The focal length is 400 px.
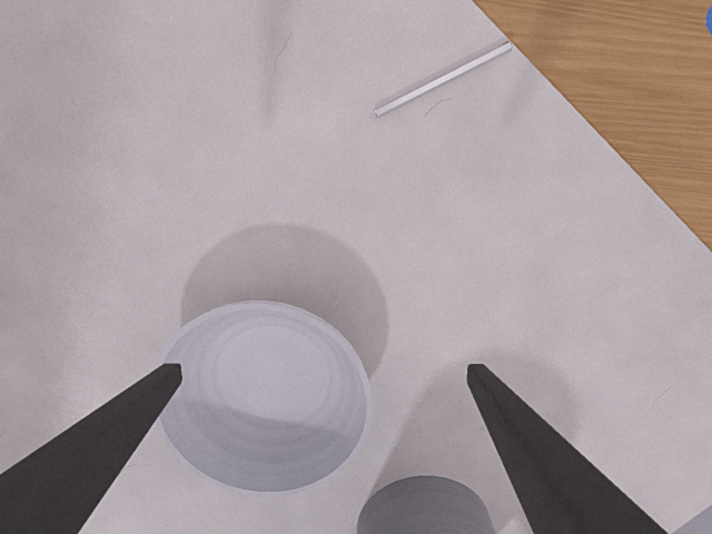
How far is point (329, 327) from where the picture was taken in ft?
0.606

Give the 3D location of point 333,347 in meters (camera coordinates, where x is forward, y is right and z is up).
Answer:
(0.209, -0.012, -0.042)

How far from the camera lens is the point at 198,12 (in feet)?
0.582

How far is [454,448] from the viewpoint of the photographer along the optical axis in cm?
23.9

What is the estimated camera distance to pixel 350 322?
0.217 m

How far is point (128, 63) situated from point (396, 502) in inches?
10.40

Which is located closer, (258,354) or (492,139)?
(492,139)

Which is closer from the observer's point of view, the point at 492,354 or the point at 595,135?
the point at 595,135

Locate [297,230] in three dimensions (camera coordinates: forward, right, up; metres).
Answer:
(0.204, -0.029, 0.018)

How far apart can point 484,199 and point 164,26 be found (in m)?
0.167

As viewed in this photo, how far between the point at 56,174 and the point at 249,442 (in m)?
0.170

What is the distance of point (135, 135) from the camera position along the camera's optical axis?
0.629ft

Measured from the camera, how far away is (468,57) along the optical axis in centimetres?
18.1

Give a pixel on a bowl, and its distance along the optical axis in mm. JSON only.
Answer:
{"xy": [265, 398], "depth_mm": 226}

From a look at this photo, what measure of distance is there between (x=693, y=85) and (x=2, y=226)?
0.340 m

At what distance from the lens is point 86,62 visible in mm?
183

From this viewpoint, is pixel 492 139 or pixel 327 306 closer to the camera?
pixel 492 139

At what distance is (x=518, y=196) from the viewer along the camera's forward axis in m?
0.198
